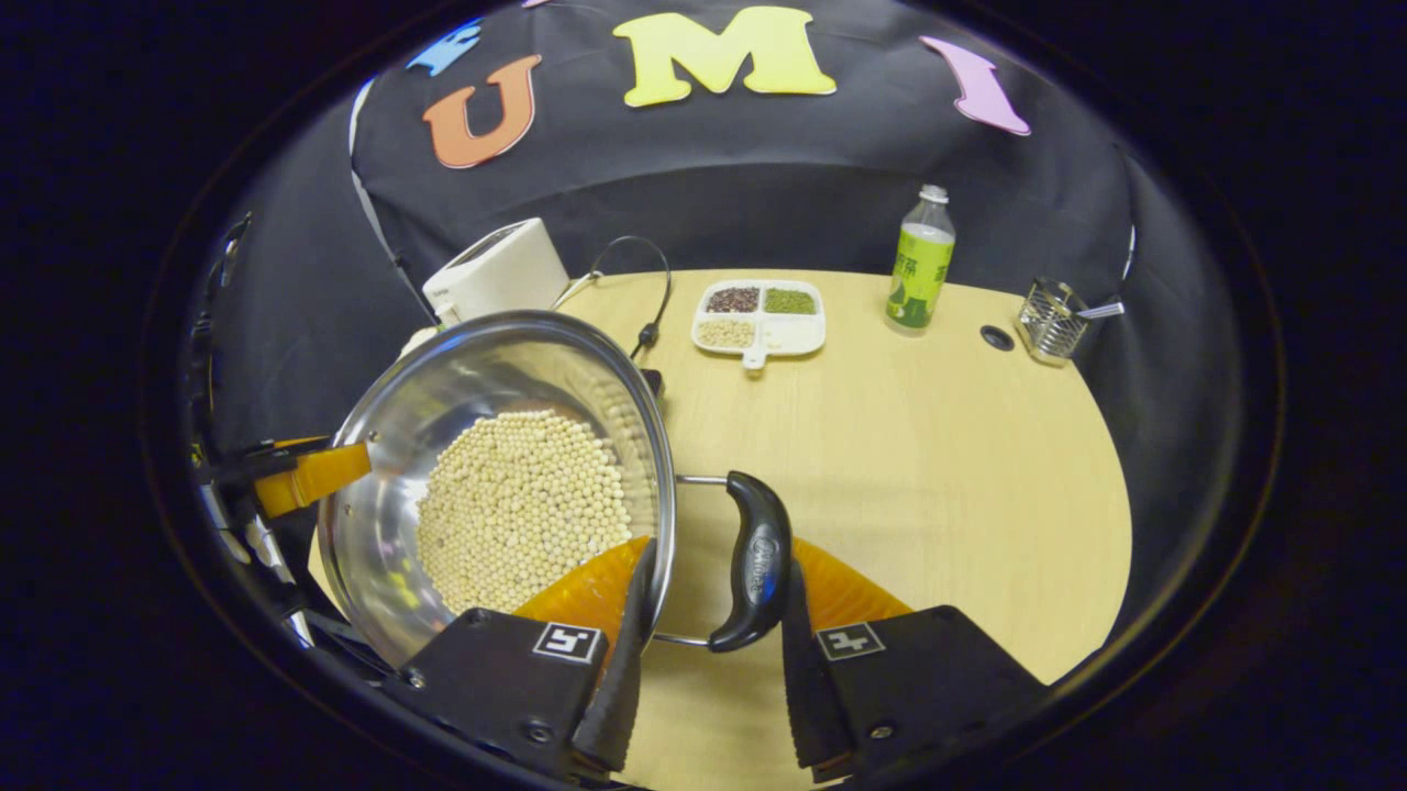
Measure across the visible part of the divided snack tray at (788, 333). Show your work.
Physical span ≈ 16.2 cm
Edges: (693, 324), (824, 324)
Span in pixels = 824 − 693 = 131 px
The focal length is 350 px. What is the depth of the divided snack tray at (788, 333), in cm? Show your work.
Depth = focal length × physical span ÷ span in pixels = 350 × 16.2 ÷ 131 = 43.3 cm
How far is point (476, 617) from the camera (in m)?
0.061
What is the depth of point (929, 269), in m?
0.304
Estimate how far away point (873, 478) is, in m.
0.280
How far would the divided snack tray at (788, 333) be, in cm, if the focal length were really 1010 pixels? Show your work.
Depth = focal length × physical span ÷ span in pixels = 1010 × 16.2 ÷ 131 = 124.9 cm
